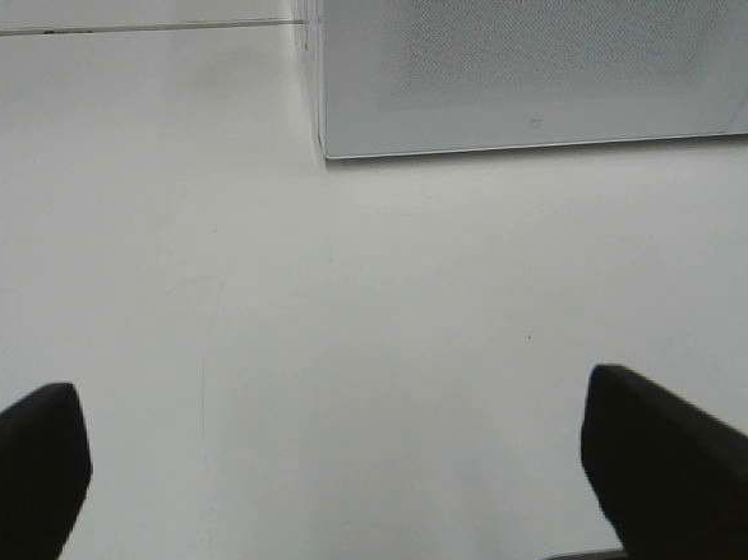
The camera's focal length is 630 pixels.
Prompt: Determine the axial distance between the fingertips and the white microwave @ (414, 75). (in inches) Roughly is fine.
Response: 15

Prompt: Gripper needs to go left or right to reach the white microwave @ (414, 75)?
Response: right

